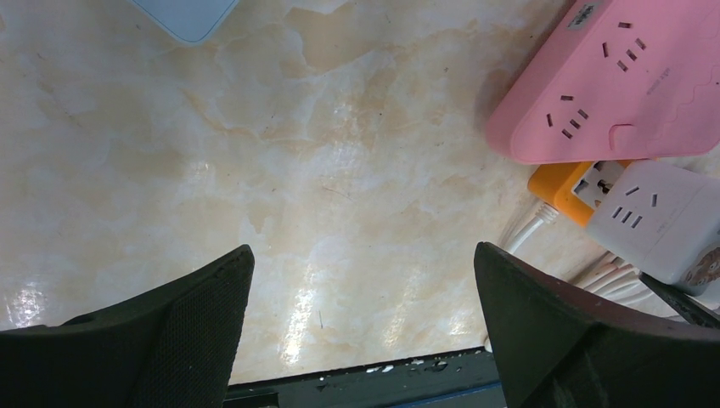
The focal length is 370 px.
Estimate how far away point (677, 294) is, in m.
0.18
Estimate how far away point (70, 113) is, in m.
0.15
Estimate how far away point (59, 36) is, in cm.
13.5
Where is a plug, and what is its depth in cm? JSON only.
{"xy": [653, 223], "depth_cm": 19.4}
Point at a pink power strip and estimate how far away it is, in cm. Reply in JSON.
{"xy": [613, 97], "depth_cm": 20.0}
